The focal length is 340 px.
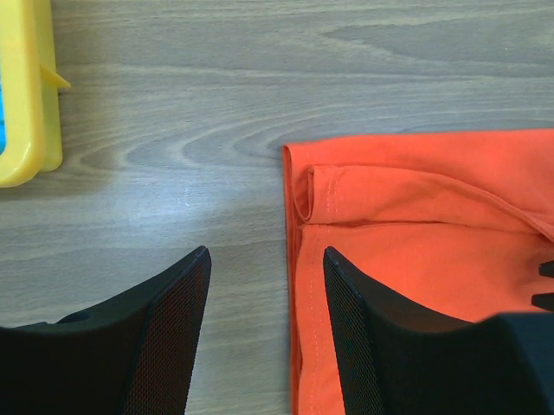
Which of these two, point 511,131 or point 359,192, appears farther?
point 511,131

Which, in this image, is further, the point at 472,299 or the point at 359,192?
the point at 472,299

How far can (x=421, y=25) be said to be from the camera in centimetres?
24.8

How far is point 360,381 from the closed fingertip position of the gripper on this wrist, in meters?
0.076

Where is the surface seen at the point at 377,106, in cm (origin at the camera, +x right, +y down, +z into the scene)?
(7.1, -7.5, 24.2)

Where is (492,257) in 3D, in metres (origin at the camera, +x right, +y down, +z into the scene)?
(0.159, 0.034, 0.250)

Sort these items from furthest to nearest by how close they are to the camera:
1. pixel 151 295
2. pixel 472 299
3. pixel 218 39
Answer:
pixel 472 299 > pixel 218 39 > pixel 151 295

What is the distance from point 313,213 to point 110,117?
0.144 meters

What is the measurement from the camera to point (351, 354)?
9.2 centimetres

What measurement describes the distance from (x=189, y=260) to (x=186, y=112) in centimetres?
13.2

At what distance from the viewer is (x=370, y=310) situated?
0.258 ft

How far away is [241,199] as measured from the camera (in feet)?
0.748

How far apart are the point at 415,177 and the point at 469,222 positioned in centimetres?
5.6

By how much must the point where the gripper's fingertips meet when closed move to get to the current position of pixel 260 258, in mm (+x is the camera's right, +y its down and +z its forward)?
(-7, 13, 80)

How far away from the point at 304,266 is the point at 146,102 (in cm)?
14.9

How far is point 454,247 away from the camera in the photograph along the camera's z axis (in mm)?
245

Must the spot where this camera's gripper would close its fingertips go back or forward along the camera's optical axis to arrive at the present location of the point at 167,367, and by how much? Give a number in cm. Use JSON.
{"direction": "back", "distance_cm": 5.7}

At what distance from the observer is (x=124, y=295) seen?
92 mm

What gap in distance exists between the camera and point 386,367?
61 millimetres

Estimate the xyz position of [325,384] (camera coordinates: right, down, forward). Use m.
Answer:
(0.032, 0.118, 0.230)

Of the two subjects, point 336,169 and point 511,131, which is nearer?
point 336,169

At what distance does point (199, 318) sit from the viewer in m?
0.126

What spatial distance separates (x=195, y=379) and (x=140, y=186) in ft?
0.433

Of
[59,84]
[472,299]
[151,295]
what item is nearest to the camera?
[151,295]

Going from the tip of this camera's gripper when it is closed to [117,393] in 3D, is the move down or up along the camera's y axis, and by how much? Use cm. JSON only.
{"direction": "down", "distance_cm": 1.7}

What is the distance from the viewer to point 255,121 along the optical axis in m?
0.229
